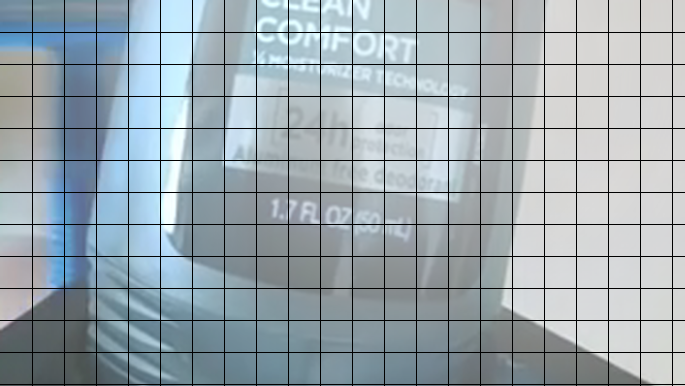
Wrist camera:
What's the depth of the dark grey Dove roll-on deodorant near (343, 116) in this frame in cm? 8.1
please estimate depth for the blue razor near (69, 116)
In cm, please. 12.0
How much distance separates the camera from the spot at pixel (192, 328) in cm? 8.1
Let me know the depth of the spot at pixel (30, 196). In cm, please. 12.9
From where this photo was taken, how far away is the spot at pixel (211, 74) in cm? 8.0
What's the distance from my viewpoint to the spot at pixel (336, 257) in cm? 8.1
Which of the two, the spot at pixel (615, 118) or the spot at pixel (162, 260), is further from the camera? spot at pixel (615, 118)
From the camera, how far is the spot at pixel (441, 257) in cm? 8.5
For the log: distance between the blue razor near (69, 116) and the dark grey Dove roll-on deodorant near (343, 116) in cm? 5.8
